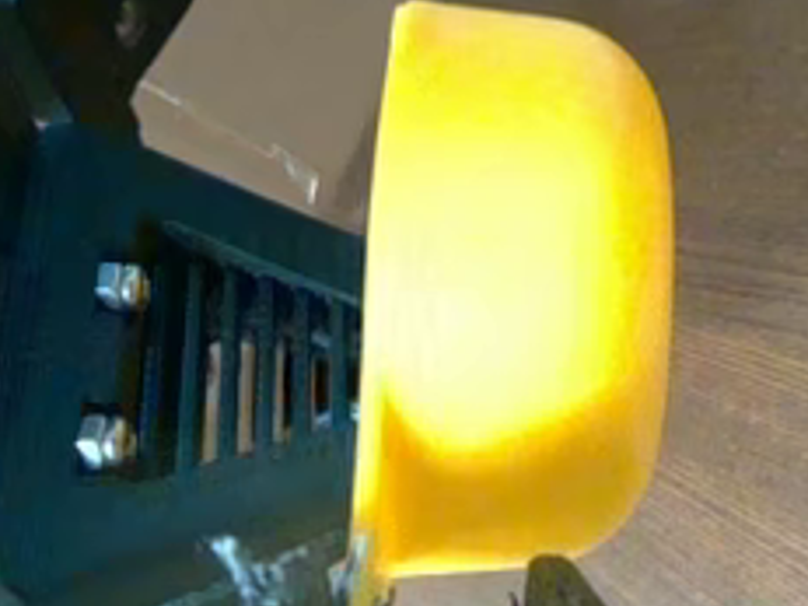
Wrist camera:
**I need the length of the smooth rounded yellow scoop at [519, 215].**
My estimate is 0.059 metres.

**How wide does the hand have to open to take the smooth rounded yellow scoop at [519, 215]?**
Best guess: 0.032 metres.

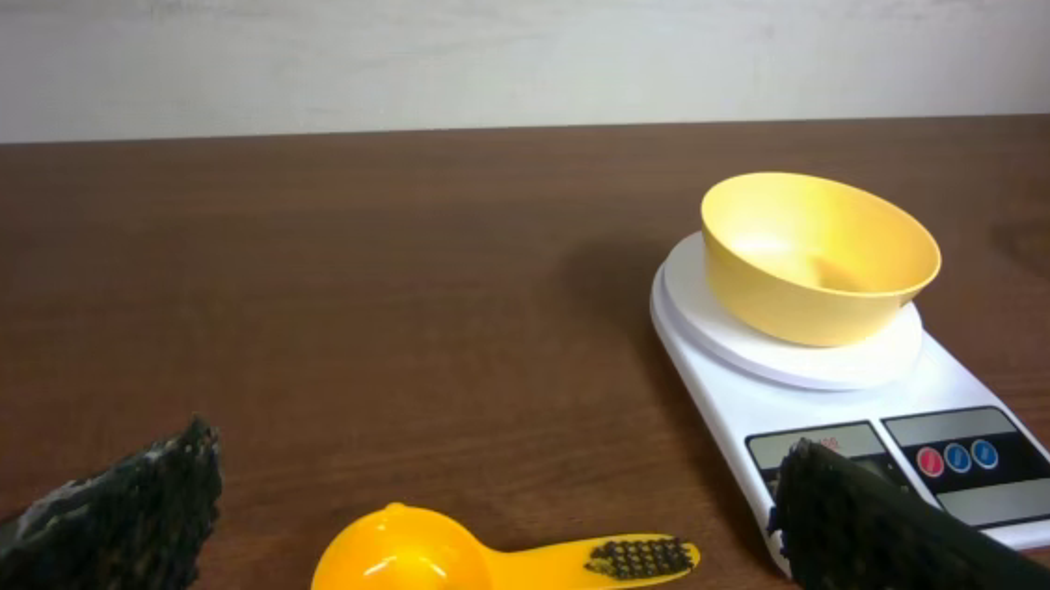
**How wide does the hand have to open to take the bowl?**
Best guess: 0.113 metres.

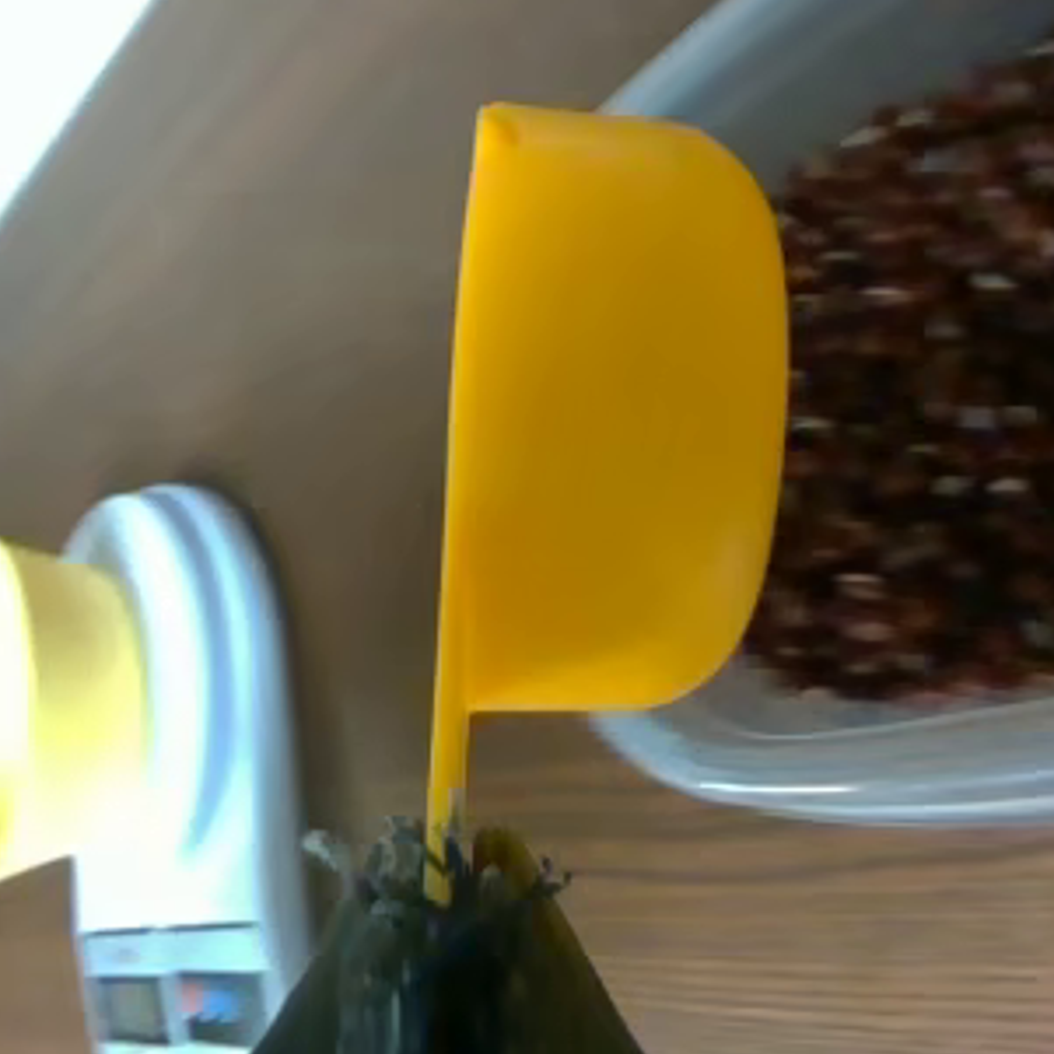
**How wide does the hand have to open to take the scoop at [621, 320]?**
Best guess: 0.030 metres.

